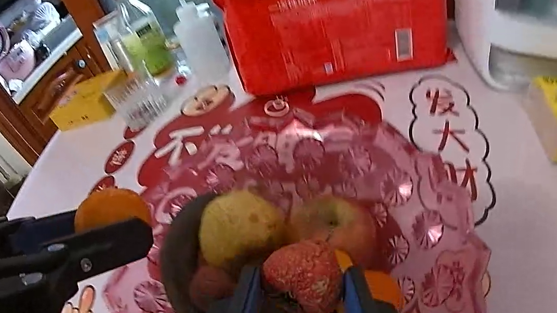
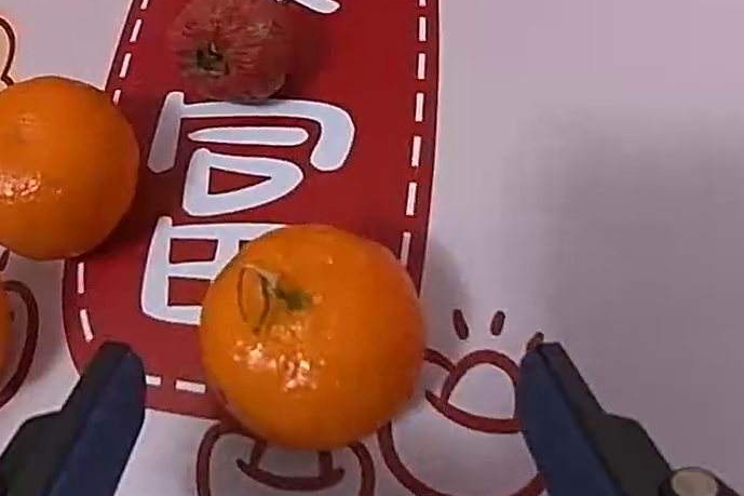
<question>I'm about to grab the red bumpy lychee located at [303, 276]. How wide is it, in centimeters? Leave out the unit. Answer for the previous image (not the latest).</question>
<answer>2.9</answer>
